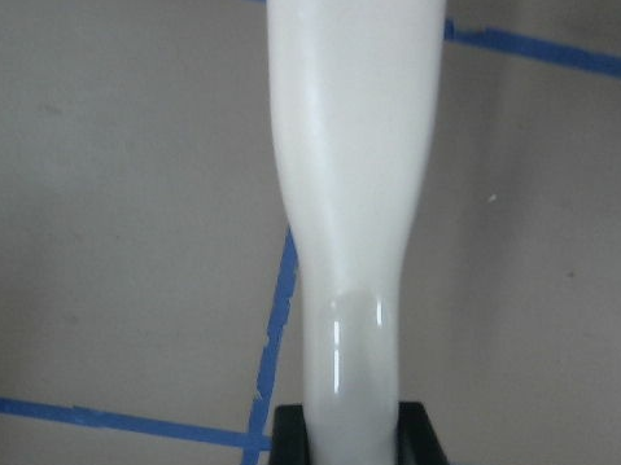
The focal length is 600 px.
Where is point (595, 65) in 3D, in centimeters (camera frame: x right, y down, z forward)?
(14.3, -8.4, 29.7)

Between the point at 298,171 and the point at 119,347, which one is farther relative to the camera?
the point at 119,347

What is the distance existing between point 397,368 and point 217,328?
188 millimetres

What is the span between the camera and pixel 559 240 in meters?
0.322

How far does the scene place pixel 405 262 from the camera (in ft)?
1.051

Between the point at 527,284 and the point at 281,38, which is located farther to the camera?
the point at 527,284

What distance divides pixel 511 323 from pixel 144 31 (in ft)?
0.803

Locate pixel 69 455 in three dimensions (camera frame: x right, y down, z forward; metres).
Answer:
(-0.137, 0.126, 0.341)

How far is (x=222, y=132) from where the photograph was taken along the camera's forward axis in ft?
0.975

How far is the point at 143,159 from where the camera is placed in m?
0.299

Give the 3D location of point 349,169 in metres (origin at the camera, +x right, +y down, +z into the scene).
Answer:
(0.009, -0.015, 0.144)

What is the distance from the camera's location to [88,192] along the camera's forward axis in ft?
0.991

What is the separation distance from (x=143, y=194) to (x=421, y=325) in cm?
16.4

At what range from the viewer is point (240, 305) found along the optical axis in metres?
0.322

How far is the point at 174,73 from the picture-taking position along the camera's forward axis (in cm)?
28.8

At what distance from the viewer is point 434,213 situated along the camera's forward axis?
1.029 feet

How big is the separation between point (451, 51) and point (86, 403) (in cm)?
27.0

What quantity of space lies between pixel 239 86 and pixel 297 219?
0.521 feet

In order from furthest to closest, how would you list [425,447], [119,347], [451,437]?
[451,437], [119,347], [425,447]

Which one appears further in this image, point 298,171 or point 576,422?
point 576,422

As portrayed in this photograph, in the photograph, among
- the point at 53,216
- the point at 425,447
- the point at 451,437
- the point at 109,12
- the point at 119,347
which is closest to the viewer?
the point at 425,447

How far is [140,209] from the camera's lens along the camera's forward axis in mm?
306

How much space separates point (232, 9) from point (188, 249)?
0.121 metres
